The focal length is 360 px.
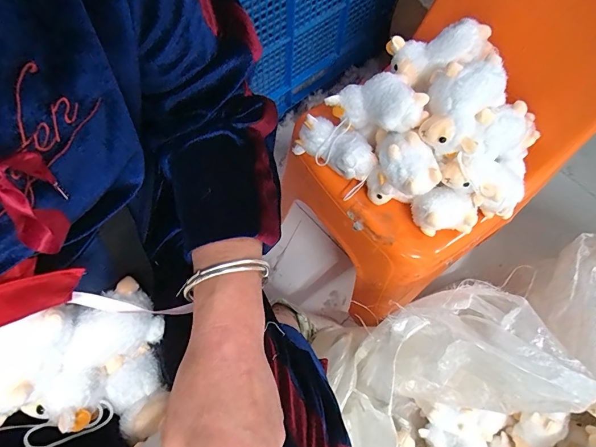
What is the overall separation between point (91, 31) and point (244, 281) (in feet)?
0.61

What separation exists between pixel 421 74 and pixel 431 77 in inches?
0.79

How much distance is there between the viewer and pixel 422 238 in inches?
20.21

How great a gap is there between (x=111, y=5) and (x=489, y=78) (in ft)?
1.28

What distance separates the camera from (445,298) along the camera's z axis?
485 millimetres

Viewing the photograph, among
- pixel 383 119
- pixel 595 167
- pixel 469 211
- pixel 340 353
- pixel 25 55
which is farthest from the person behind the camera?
pixel 595 167

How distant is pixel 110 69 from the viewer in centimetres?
22.9

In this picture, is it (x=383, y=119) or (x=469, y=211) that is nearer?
(x=383, y=119)

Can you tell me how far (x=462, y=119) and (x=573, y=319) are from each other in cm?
39.4

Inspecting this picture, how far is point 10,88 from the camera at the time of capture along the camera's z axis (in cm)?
19.1

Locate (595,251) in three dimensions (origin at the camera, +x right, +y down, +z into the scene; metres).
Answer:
(0.521, 0.048, 0.635)

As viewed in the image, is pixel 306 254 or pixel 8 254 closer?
pixel 8 254

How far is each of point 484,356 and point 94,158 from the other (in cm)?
52.4

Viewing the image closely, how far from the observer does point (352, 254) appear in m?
0.61

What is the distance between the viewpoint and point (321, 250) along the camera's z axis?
854mm

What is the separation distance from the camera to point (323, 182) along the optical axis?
1.832 ft

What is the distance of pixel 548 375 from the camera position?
46.5cm

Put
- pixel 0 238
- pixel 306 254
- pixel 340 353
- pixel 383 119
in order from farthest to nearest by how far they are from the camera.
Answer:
1. pixel 306 254
2. pixel 340 353
3. pixel 383 119
4. pixel 0 238

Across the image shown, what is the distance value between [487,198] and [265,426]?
1.308 feet

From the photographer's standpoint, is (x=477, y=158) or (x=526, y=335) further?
(x=526, y=335)

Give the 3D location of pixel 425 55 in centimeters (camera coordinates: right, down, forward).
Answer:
(16.5, -21.7, 46.8)

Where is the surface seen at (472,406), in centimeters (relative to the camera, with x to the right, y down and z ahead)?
(29.1, 30.5, 60.5)

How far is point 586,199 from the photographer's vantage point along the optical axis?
2.925 ft
